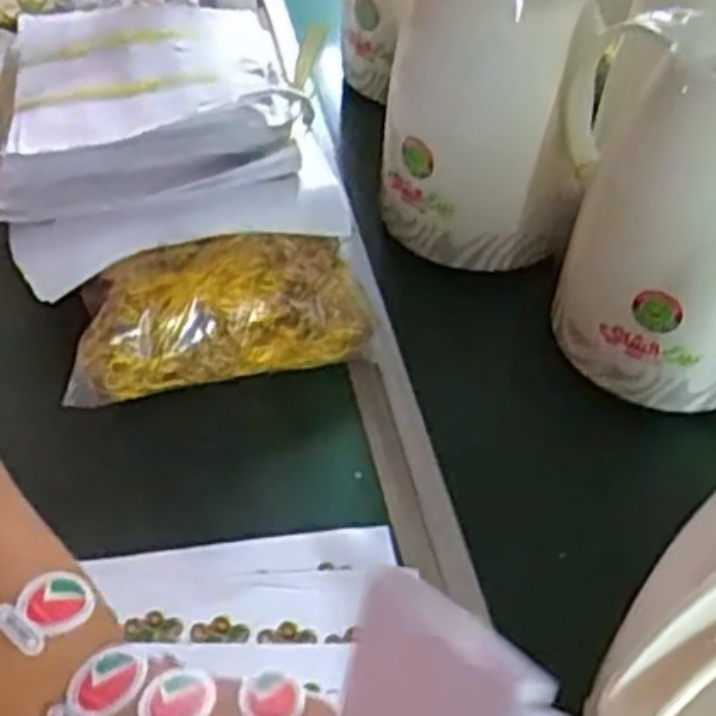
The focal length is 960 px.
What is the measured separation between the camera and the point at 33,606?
0.926 ft

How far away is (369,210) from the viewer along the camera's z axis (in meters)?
0.993

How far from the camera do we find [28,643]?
10.90 inches

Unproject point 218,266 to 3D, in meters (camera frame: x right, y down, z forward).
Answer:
(-0.091, -0.060, 0.635)

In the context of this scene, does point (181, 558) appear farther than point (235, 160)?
No

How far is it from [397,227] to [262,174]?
0.144 m

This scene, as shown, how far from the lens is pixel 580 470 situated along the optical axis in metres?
0.817

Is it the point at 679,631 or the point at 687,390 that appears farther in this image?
the point at 687,390

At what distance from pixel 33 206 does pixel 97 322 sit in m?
0.088

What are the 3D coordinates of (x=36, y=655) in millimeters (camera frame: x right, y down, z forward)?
(-91, 84, 275)

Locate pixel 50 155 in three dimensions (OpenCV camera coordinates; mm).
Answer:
(-200, -132, 643)

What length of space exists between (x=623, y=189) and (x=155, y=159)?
1.034 feet

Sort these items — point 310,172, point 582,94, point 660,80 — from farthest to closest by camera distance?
1. point 310,172
2. point 582,94
3. point 660,80

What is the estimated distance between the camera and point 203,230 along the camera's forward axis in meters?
0.647

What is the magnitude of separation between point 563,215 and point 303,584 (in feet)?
1.080

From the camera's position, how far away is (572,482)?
82.2 centimetres

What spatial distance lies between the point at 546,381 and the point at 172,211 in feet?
1.124

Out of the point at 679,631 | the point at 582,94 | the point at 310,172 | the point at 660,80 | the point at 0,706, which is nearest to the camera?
the point at 0,706

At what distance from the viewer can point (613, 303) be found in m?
0.632

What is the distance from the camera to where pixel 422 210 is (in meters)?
0.731

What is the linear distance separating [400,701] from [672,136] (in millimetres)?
444

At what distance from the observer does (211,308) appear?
2.065ft

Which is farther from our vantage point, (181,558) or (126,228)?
(126,228)
